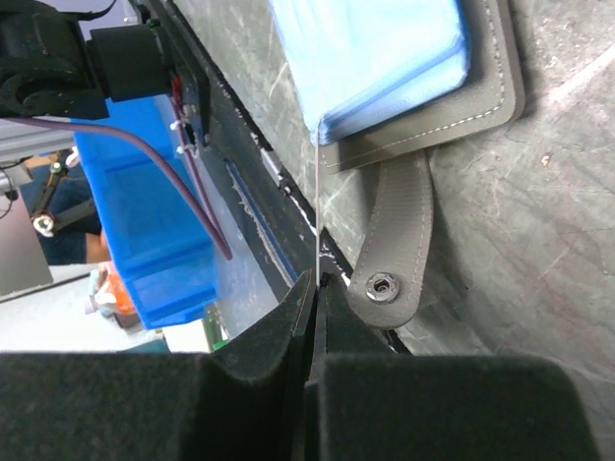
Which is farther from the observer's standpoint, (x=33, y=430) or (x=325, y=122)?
(x=325, y=122)

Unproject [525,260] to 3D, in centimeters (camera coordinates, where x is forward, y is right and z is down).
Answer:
(10.5, 5.6, 0.8)

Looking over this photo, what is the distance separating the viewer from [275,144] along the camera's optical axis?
249 mm

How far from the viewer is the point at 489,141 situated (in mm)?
105

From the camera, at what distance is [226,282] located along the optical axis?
55.1 cm

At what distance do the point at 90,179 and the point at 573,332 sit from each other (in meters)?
0.556

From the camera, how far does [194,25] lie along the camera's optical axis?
1.093 ft

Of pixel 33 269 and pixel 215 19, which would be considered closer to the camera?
pixel 215 19

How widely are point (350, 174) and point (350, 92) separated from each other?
0.048 metres

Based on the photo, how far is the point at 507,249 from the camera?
110mm

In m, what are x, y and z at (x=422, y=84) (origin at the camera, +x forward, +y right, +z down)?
(0.105, 0.029, -0.037)

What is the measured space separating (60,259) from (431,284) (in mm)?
1711

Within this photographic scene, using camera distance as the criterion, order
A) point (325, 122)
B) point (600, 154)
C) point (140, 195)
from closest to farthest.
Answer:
point (600, 154) → point (325, 122) → point (140, 195)

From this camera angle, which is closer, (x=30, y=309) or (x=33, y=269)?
(x=33, y=269)

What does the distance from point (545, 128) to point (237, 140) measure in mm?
252

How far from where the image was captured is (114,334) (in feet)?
9.186

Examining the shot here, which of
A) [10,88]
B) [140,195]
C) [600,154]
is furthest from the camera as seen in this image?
[140,195]

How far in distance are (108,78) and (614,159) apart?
389 millimetres

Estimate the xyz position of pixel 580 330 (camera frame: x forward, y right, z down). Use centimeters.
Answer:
(9.7, 6.5, 2.4)

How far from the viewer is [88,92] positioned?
1.176 ft

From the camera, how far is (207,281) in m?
0.622

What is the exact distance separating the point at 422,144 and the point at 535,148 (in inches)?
1.26

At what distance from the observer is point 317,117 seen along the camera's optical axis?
15.5 centimetres
